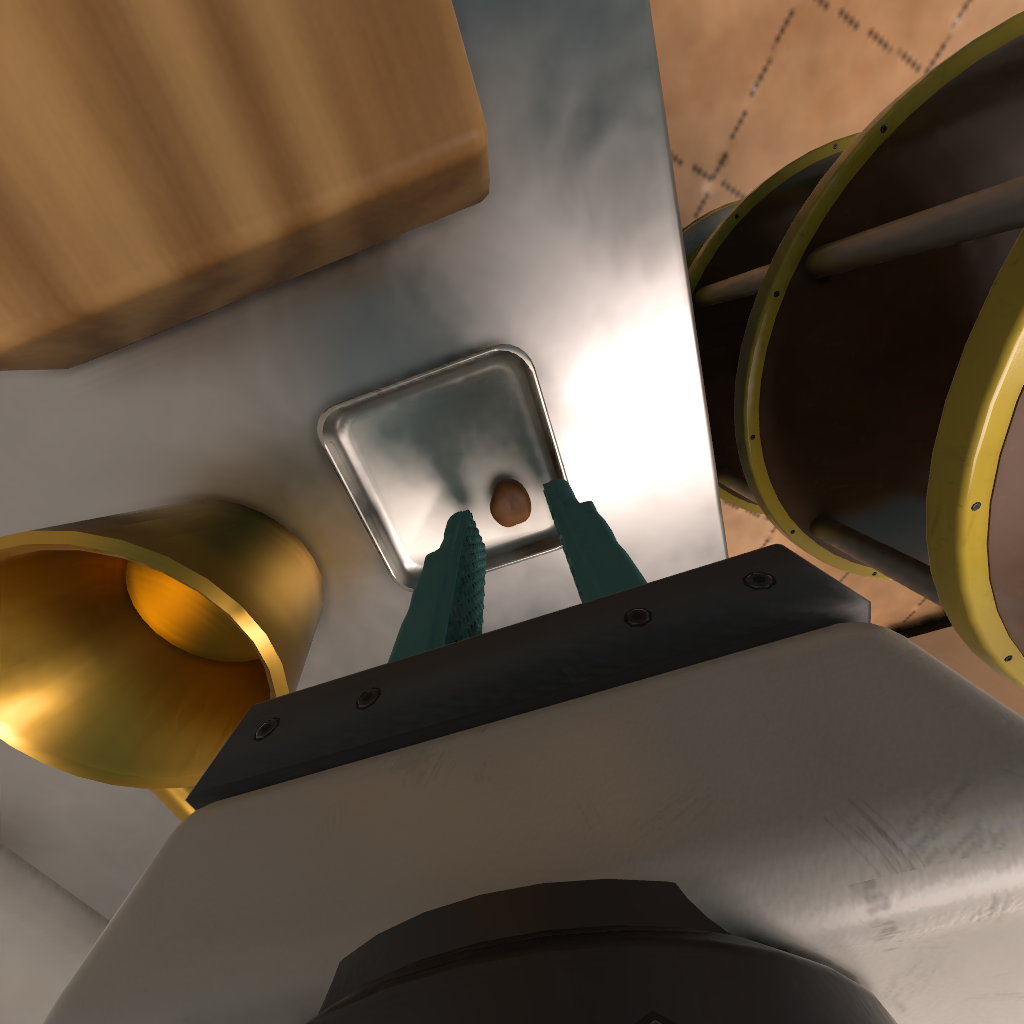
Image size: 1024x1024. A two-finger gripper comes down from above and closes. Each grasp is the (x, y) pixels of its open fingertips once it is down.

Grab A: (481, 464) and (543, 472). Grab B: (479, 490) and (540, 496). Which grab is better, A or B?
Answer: B

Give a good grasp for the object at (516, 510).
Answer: [[470, 499], [547, 492]]

